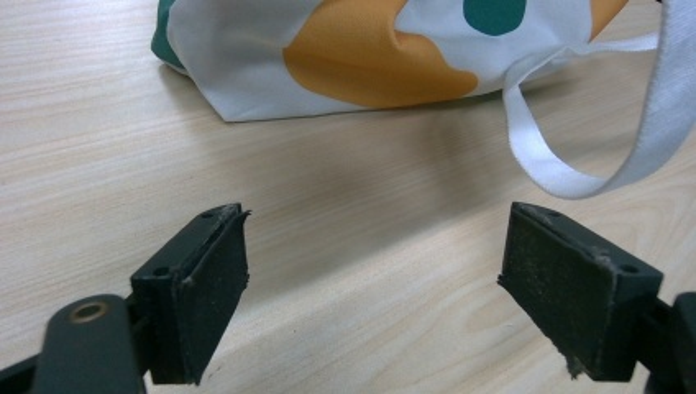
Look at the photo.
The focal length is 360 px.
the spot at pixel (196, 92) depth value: 8.1 inches
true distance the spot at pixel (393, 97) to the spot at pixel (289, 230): 3.9 inches
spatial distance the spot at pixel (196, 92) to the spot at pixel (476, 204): 6.7 inches
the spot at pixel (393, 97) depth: 8.0 inches
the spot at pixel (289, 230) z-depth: 6.3 inches
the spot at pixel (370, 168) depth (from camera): 7.5 inches
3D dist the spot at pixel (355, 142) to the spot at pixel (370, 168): 0.8 inches
